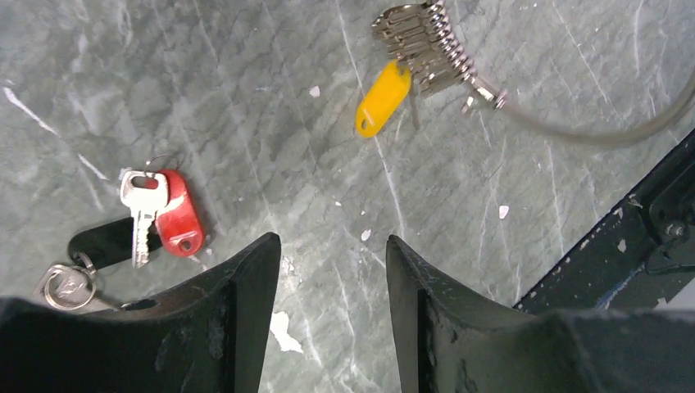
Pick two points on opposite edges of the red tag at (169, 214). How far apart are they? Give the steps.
True size ≈ 2.0 cm
Endpoints: (156, 220), (193, 206)
Size in pixels = √((193 - 156)² + (220 - 206)²) = 40 px
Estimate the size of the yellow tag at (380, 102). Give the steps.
True size ≈ 4.6 cm
Endpoints: (359, 133), (405, 68)
Size in pixels = √((405 - 359)² + (133 - 68)²) = 80 px
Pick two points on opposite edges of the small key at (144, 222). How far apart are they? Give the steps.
True size ≈ 5.1 cm
Endpoints: (144, 172), (144, 264)
Size in pixels = 264 - 172 = 92 px
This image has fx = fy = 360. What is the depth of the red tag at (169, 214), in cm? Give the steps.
Depth = focal length × true size / size in pixels = 360 × 2.0 / 40 = 18.0 cm
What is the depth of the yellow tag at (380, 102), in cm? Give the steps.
Depth = focal length × true size / size in pixels = 360 × 4.6 / 80 = 20.7 cm
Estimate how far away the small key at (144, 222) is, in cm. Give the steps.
Depth = focal length × true size / size in pixels = 360 × 5.1 / 92 = 20.0 cm
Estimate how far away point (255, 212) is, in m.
0.209
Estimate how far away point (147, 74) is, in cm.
18.0
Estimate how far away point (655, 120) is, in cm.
28.2
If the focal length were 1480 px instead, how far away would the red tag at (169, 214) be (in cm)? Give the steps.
Depth = focal length × true size / size in pixels = 1480 × 2.0 / 40 = 74.0 cm
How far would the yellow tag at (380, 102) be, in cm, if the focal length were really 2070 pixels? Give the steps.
Depth = focal length × true size / size in pixels = 2070 × 4.6 / 80 = 119.0 cm
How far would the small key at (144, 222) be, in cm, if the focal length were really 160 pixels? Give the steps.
Depth = focal length × true size / size in pixels = 160 × 5.1 / 92 = 8.9 cm
